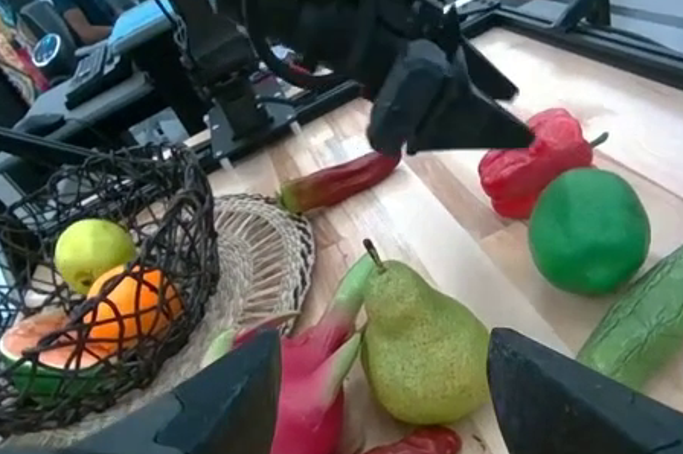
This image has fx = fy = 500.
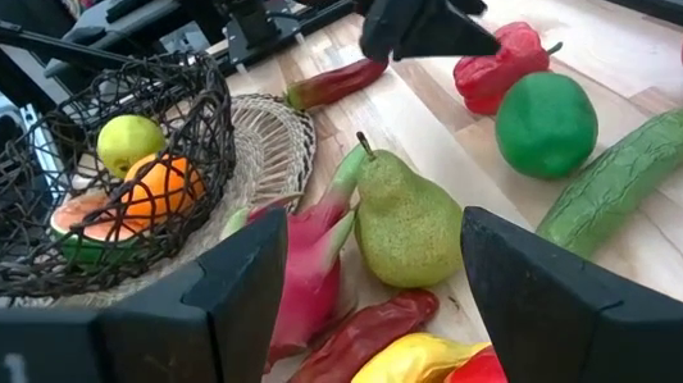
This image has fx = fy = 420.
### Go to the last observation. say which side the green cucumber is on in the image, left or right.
Right.

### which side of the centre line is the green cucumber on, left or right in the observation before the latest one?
Right.

